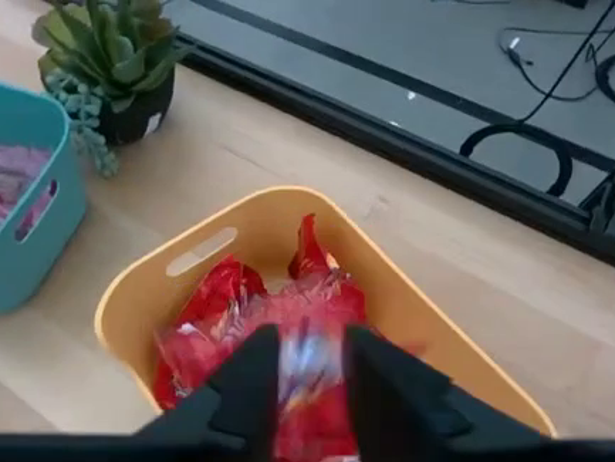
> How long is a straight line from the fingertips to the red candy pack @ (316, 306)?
14.2 centimetres
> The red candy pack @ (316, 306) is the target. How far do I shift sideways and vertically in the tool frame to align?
right: 1.3 centimetres and down: 5.6 centimetres
